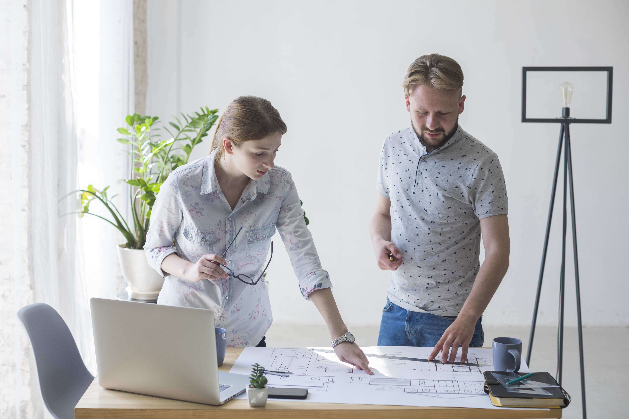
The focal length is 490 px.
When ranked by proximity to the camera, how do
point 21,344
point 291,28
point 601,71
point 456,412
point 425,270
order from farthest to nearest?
point 291,28 → point 601,71 → point 21,344 → point 425,270 → point 456,412

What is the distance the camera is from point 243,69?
3.96 m

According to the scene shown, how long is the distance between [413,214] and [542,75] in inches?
107

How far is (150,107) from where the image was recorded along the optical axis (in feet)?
13.2

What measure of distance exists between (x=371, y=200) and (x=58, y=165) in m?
2.38

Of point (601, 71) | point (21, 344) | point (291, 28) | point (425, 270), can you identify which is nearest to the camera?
point (425, 270)

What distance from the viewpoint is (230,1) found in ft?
12.8

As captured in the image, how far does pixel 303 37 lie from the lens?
3.92 meters

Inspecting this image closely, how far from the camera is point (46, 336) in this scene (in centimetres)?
163

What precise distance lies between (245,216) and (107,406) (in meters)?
0.66

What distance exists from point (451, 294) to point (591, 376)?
7.02 feet

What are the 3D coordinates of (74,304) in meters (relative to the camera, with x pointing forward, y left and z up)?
(2.54, 1.25, -0.49)

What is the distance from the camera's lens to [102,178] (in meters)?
3.05

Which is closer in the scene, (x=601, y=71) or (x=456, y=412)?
(x=456, y=412)

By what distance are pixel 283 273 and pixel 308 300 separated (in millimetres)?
2119

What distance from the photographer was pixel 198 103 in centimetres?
400

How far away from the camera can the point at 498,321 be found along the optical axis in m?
4.03

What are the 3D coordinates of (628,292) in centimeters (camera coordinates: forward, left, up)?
(396, -255, -68)

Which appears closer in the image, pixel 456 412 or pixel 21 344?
pixel 456 412

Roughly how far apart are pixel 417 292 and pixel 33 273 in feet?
5.76

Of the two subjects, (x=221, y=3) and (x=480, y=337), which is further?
(x=221, y=3)

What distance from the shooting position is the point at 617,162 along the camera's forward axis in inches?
153

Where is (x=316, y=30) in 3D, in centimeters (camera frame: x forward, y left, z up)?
(391, -2, 144)
